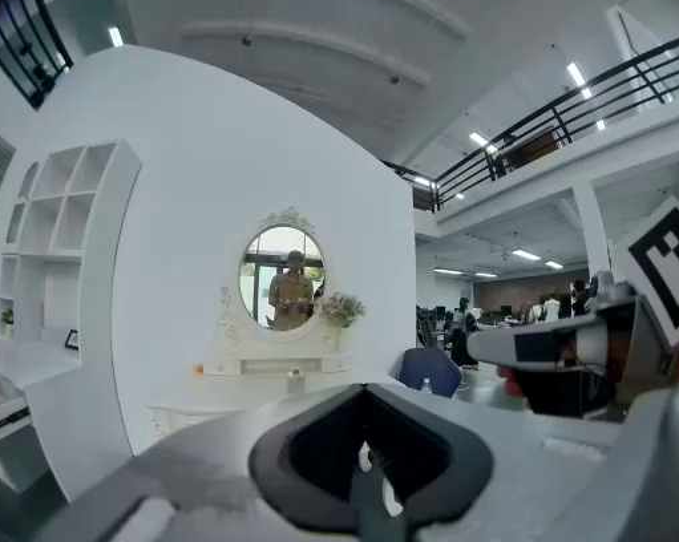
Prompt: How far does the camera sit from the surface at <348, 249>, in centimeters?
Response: 117.9

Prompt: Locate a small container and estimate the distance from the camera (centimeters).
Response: <296, 385>, 67.4 cm

